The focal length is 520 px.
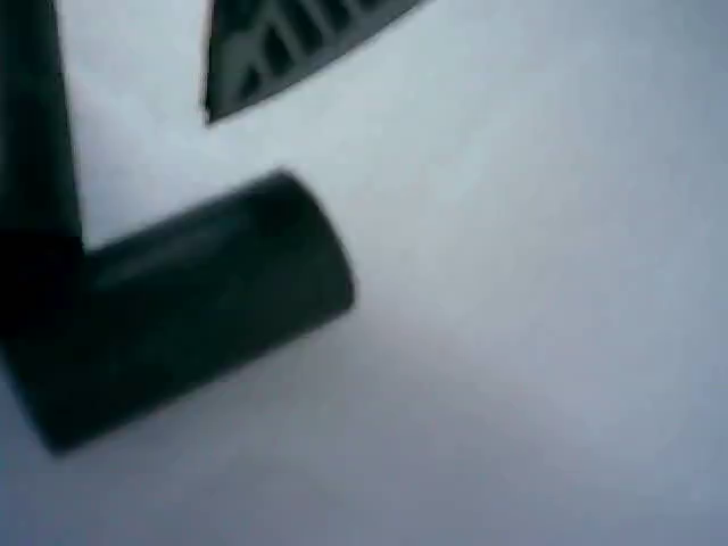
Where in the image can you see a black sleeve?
(195,308)

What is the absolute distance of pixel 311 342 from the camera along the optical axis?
166mm
